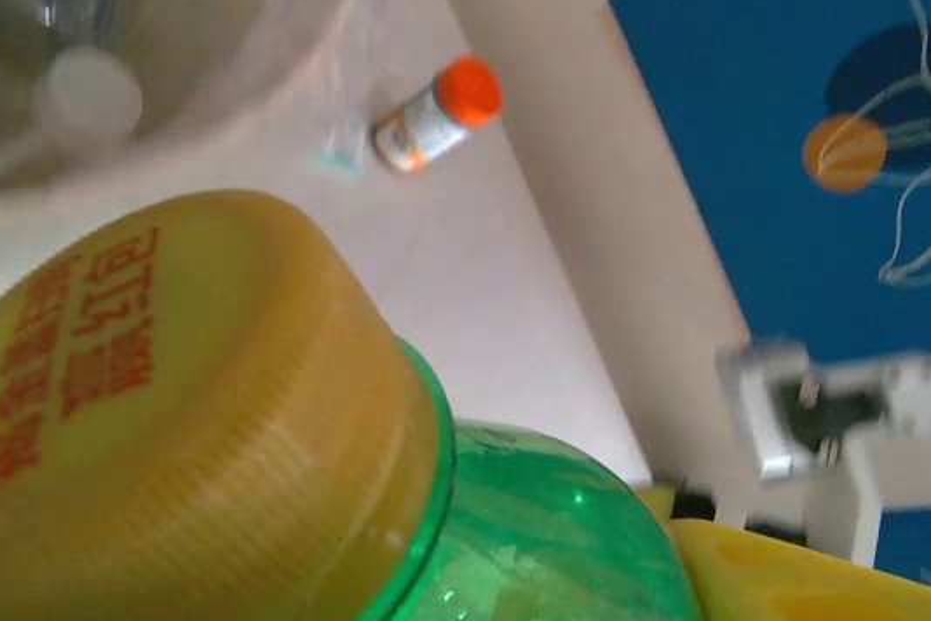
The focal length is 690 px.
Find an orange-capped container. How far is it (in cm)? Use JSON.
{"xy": [461, 100], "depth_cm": 51.2}
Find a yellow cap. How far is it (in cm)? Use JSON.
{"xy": [159, 475], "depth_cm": 4.8}
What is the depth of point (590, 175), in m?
0.720
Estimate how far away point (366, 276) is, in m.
0.541
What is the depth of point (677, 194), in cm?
66.4
